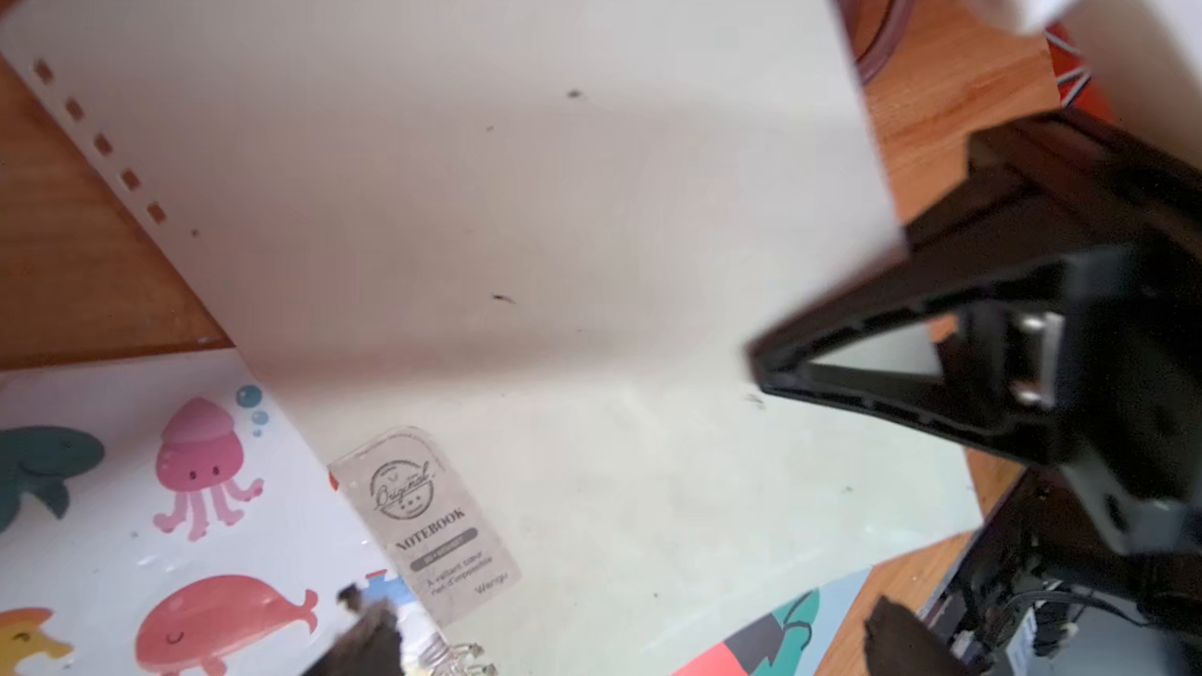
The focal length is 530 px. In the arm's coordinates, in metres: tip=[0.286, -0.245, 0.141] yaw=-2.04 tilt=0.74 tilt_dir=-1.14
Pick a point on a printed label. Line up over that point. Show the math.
Printed label: at (430, 522)
Going straight down, the gripper lands at: (484, 528)
Error right in the image ≈ -0.014 m
Error up in the image ≈ 0.001 m
Image right, in the arm's axes = (cos(yaw), sin(yaw)) = (cos(-2.04), sin(-2.04)) = (-0.452, -0.892)
Image up, in the arm's axes = (-sin(yaw), cos(yaw)) = (0.892, -0.452)
Move = error right · image right + error up · image up = -0.014 · (-0.452, -0.892) + 0.001 · (0.892, -0.452) = (0.007, 0.012) m
Goal = tip + move = (0.286, -0.245) + (0.007, 0.012) = (0.293, -0.233) m
Distance to move = √(0.007² + 0.012²) = 0.014 m
Lined up already (within 0.02 m)? 0.014 < 0.02, so yes
